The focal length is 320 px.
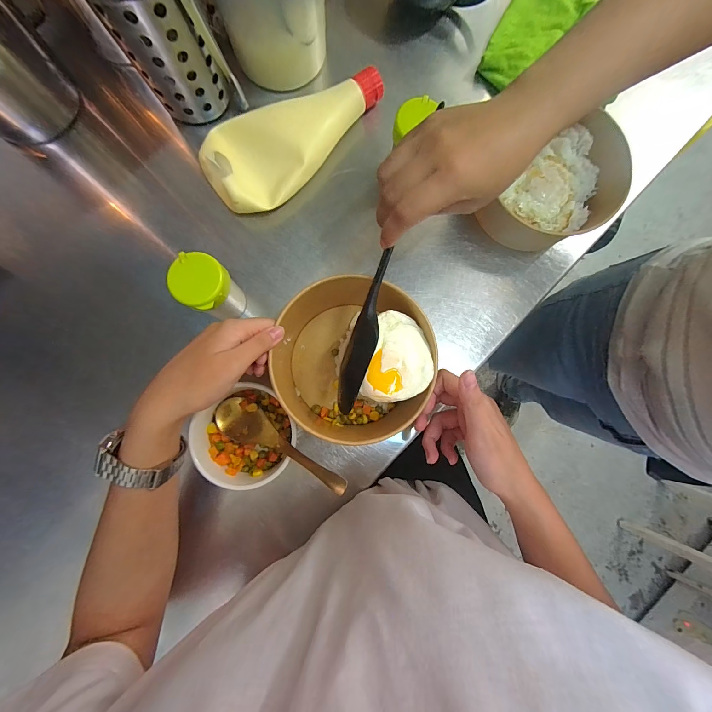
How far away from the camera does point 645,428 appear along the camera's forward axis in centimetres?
41.2

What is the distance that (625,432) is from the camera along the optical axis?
1.520 ft

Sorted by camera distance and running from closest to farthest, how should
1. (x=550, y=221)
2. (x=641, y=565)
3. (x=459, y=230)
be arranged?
(x=550, y=221)
(x=459, y=230)
(x=641, y=565)

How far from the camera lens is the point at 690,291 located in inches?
13.29

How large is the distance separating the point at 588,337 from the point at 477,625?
0.47 metres

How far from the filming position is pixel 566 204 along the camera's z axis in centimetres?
32.3

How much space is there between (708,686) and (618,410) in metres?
0.40

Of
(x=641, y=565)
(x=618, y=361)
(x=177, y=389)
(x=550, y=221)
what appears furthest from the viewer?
(x=641, y=565)

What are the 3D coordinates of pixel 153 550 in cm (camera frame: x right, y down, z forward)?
(-16.0, 15.3, 25.2)

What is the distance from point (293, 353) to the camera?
0.34m

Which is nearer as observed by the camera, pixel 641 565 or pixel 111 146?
pixel 111 146

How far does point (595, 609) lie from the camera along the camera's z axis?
140 mm

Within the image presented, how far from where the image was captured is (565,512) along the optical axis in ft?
4.10

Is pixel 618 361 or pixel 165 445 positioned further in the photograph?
pixel 618 361

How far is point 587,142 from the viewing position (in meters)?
0.34

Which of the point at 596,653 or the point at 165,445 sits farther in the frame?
the point at 165,445

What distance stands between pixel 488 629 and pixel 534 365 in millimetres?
567

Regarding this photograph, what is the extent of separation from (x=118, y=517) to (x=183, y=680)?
0.393 feet

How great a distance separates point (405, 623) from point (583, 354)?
0.48m

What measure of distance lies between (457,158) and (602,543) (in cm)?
160.5

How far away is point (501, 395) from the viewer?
1223mm

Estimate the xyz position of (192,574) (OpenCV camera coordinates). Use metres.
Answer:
(-0.178, 0.237, 0.347)

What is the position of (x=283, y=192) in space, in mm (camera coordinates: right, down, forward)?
(-79, -179, 349)
